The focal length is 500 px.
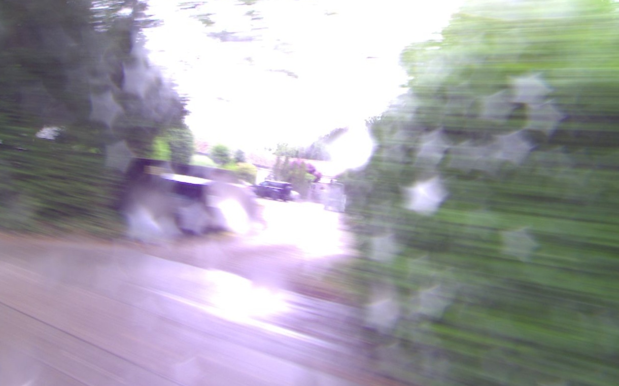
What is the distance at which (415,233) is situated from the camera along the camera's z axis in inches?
166

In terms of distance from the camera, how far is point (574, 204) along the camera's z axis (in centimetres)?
317

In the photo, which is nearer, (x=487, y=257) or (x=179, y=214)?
(x=487, y=257)

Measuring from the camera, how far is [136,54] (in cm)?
942

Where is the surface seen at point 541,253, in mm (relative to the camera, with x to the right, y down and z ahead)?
(1429, 361, 3206)

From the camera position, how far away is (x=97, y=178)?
32.2 ft

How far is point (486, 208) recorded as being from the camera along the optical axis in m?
3.56

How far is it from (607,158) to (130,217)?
34.8ft

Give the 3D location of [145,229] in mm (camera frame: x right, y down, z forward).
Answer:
(-3718, 798, 11144)

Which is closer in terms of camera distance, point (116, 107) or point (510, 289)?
point (510, 289)

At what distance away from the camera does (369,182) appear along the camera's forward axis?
574cm

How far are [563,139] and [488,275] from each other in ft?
3.18

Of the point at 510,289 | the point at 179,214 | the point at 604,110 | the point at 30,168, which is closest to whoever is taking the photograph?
the point at 604,110

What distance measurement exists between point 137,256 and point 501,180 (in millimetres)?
6850

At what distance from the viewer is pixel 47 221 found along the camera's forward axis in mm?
9326

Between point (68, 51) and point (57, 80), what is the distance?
56 cm

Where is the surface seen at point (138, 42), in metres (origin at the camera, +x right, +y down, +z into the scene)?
(-3.52, -2.97, 10.02)

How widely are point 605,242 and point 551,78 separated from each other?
101cm

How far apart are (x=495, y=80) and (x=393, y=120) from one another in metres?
0.89

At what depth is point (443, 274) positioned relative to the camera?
3.62 metres

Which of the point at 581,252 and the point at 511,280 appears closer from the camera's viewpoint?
the point at 581,252

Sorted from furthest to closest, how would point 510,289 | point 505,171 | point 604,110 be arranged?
1. point 505,171
2. point 510,289
3. point 604,110

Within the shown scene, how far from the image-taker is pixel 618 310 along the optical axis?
2.93 m
